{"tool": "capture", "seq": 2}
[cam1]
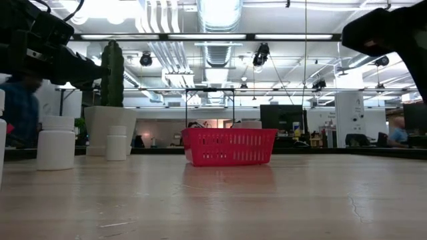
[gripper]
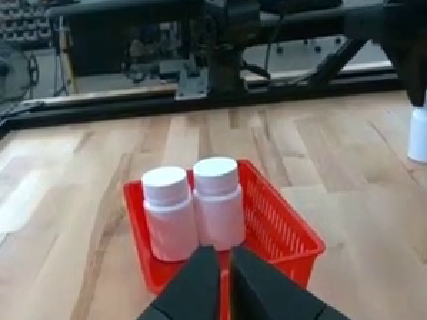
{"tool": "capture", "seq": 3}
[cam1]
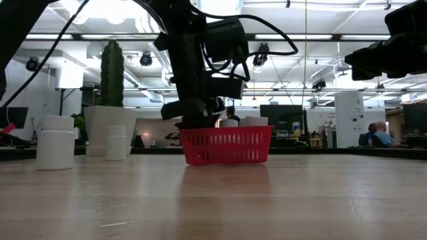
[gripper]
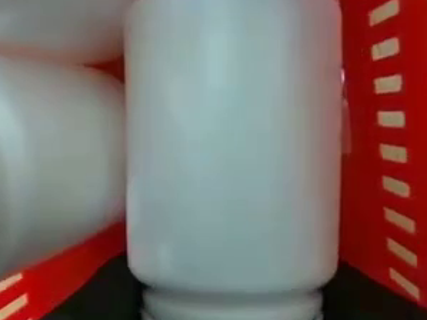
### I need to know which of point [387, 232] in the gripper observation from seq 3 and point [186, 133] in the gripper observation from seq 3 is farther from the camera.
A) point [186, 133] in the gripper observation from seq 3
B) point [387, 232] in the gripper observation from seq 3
B

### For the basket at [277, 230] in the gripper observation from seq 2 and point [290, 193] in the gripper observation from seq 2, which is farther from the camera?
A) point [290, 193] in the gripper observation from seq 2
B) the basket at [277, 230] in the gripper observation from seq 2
A

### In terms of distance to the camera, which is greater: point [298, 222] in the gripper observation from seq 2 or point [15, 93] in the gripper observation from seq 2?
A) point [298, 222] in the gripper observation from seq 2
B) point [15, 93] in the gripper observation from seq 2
B

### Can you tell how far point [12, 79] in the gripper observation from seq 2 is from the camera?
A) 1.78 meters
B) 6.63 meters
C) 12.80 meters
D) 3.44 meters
D

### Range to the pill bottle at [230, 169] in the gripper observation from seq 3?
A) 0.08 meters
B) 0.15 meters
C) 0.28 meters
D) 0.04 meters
A

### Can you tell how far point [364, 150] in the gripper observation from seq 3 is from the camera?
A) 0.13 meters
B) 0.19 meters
A

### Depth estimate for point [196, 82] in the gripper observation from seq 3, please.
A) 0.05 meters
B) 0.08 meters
B

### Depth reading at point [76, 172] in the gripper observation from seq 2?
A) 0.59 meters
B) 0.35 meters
A

